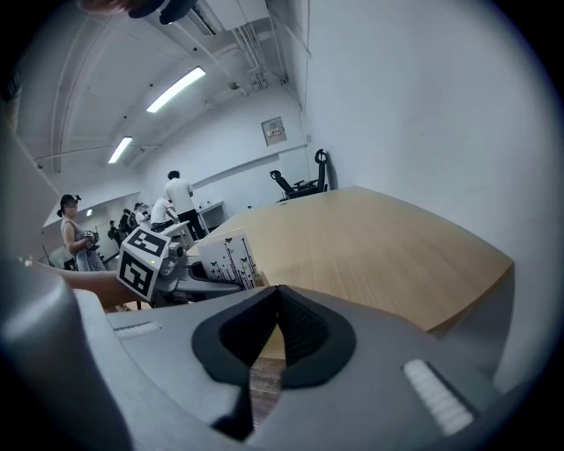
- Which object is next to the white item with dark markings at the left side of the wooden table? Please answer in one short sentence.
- A device bearing black-and-white square markers is next to the white item.
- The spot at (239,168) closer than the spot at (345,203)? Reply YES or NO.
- NO.
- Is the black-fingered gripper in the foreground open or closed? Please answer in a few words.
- It appears closed.
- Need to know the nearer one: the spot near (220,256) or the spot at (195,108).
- The spot near (220,256).
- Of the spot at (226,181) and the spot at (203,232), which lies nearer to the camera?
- The spot at (203,232).
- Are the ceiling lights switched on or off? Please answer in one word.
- On
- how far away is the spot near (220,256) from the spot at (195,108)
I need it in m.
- 3.66 m.
